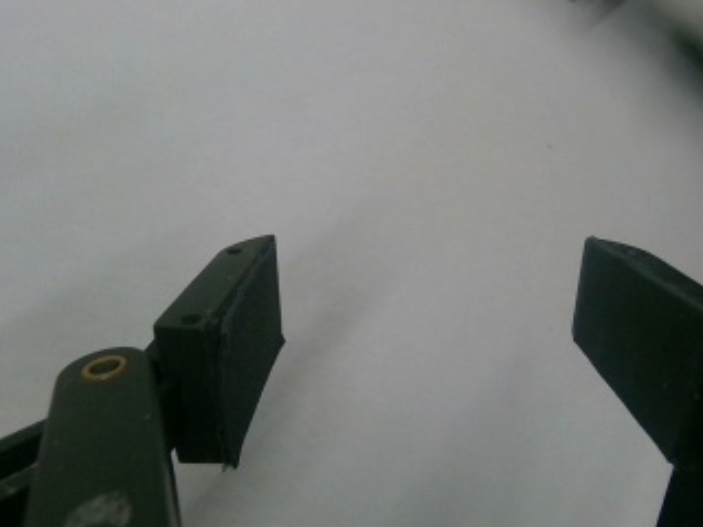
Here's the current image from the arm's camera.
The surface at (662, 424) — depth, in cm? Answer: It's about 7.8 centimeters away.
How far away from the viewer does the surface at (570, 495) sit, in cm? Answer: 15.6 centimeters or so.
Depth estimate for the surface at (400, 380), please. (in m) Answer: Roughly 0.155 meters from the viewpoint.
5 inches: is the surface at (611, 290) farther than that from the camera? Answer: no
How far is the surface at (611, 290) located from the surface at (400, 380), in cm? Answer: Approximately 7.9 centimeters.
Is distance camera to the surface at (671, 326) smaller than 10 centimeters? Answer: yes
